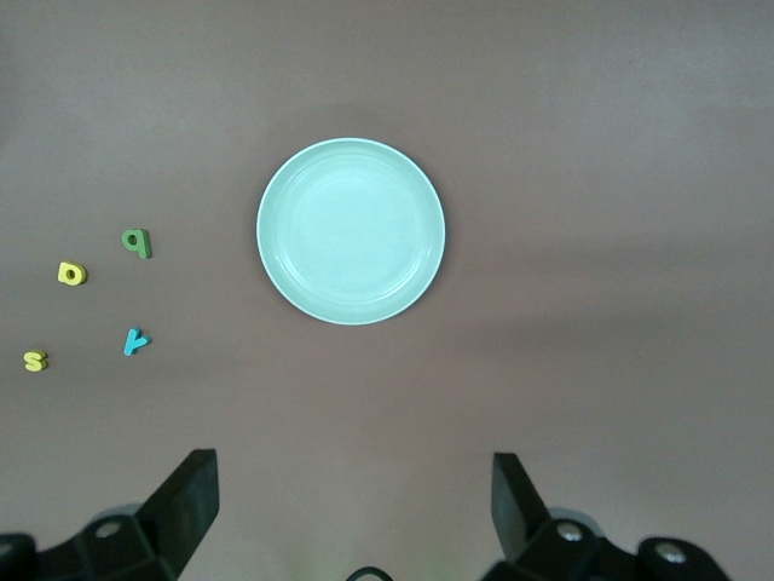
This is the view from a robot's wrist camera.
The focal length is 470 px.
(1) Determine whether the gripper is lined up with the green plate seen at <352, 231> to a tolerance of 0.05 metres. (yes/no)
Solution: No.
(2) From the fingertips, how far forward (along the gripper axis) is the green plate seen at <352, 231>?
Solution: The green plate seen at <352, 231> is 0.362 metres ahead.
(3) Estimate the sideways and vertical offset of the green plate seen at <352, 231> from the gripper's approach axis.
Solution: To line the gripper up with the green plate seen at <352, 231> in its own frame, it should move 0.027 metres to the left and 0.085 metres up.
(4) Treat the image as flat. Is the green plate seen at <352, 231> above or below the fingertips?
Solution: The green plate seen at <352, 231> appears above the fingertips in the image.
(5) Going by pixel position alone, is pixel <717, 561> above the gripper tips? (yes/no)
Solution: No.
